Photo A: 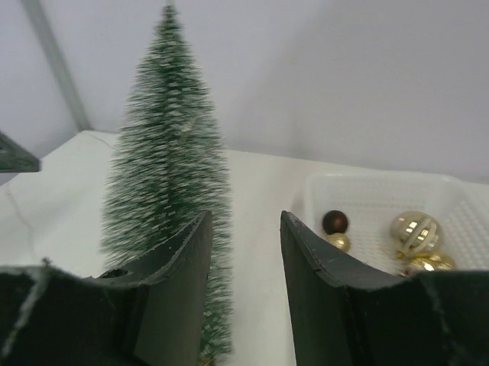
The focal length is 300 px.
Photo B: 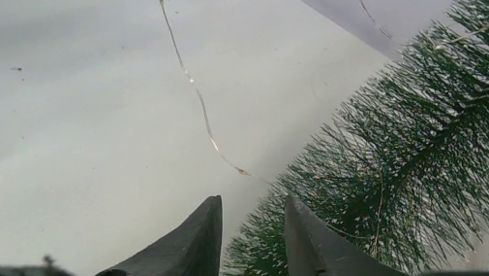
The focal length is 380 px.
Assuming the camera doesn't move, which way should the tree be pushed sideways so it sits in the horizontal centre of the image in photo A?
right
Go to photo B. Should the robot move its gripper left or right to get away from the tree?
left
